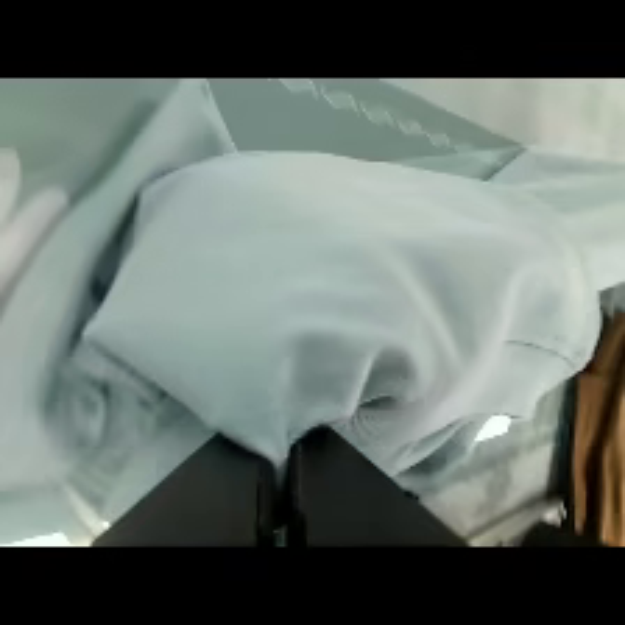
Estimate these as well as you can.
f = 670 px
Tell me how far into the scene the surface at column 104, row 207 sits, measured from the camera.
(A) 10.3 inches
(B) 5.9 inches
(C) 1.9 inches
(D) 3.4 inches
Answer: A
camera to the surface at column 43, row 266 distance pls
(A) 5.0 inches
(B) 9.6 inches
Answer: B
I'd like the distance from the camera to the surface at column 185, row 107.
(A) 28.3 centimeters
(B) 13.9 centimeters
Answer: A
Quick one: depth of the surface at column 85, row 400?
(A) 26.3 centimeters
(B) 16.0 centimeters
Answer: A
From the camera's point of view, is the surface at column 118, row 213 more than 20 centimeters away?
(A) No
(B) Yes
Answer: B
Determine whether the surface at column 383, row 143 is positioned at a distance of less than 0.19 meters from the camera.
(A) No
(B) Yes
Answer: A
